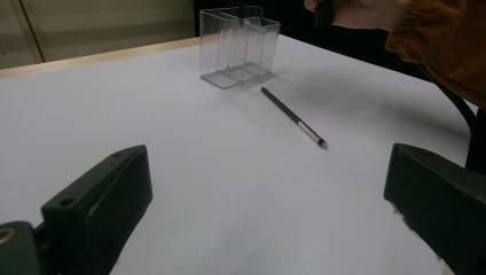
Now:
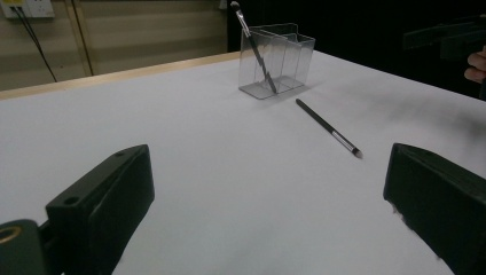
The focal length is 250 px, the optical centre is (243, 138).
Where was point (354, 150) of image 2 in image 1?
[320, 141]
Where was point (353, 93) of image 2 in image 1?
[320, 80]
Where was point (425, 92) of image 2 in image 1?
[389, 77]
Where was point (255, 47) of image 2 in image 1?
[216, 32]
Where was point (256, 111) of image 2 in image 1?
[219, 102]
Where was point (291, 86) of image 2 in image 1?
[257, 73]
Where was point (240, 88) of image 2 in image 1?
[201, 77]
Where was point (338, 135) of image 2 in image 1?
[304, 126]
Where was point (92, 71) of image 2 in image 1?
[43, 57]
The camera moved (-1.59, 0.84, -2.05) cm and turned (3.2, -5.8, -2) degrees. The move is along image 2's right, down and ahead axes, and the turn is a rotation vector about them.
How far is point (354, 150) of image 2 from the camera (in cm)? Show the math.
Same point in image 1: (320, 141)
Lens distortion: small
Without the rotation = (320, 141) rotated by (-3.2, 5.8, 2) degrees = (349, 159)
Disparity in y = 159 - 150 = 9 px, too small to triangulate
Estimated depth ≈ 30.5 cm
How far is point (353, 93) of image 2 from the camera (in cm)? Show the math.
Same point in image 1: (320, 80)
Lens distortion: small
Without the rotation = (320, 80) rotated by (-3.2, 5.8, 2) degrees = (349, 96)
Disparity in x = 349 - 353 = -4 px, too small to triangulate
Estimated depth ≈ 46.5 cm
